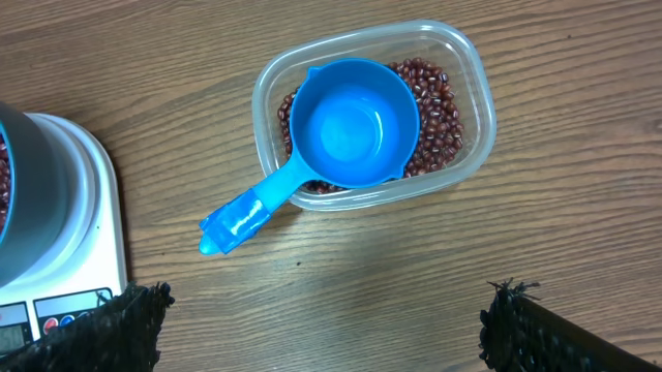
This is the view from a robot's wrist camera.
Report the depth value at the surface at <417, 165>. Somewhere near 253 millimeters.
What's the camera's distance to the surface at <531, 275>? Approximately 277 millimeters.
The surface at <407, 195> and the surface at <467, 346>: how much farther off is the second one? Around 49 millimeters deeper.
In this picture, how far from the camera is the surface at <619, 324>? Approximately 270 millimeters.
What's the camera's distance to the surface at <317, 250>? The surface at <317, 250> sits about 289 millimeters away.
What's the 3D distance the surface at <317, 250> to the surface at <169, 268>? Straight line: 132 millimeters.
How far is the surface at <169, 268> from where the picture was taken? Roughly 295 millimeters.
